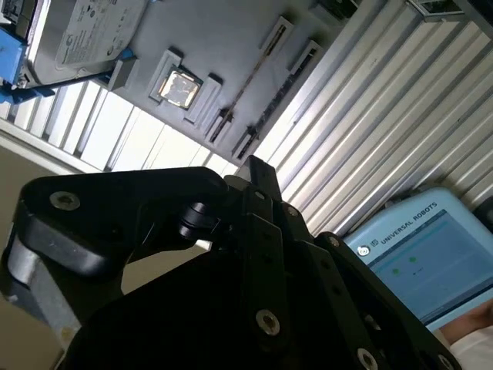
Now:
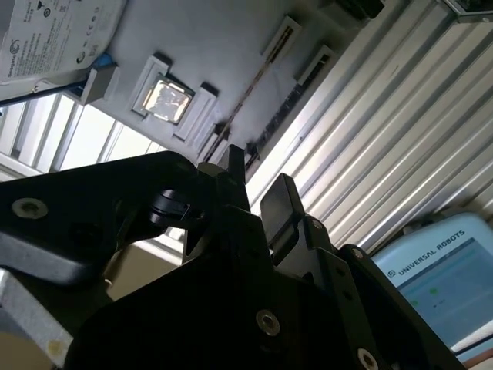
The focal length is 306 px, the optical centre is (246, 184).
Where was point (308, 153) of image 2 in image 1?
[300, 135]
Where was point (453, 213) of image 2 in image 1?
[427, 188]
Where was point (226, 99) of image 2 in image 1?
[229, 87]
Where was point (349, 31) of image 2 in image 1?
[333, 29]
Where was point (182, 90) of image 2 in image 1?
[192, 79]
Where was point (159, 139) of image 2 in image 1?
[171, 123]
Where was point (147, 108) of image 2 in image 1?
[162, 94]
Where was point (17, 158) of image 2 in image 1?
[47, 140]
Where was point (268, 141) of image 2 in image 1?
[265, 123]
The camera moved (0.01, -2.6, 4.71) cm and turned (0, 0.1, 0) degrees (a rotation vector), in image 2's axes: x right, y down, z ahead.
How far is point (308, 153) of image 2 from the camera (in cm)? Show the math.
In image 1: (300, 135)
Lens distortion: small
With the camera's turn undone = (300, 135) rotated by (0, -0.1, 0) degrees = (299, 135)
Parallax in y = 135 - 153 = -18 px
Pixels from centre = 135 - 184 = -49 px
Depth = (focal length × move down - pixels from centre × move ahead) / parallax = (306 × (-2.6) - (-49) × 4.71) / (-18) = (-795.6 - (-230.79)) / (-18) = -564.81 / (-18) = 31.4 cm
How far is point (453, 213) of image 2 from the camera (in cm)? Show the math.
In image 1: (427, 188)
Lens distortion: small
With the camera's turn undone = (427, 188) rotated by (0, -0.1, 0) degrees = (426, 188)
Parallax in x = 426 - 453 = -27 px
Pixels from centre = 426 - 246 = 180 px
Depth = (focal length × move right - pixels from centre × move ahead) / parallax = (306 × 0.01 - 180 × 4.71) / (-27) = (3.06 - 847.8) / (-27) = -844.74 / (-27) = 31.3 cm
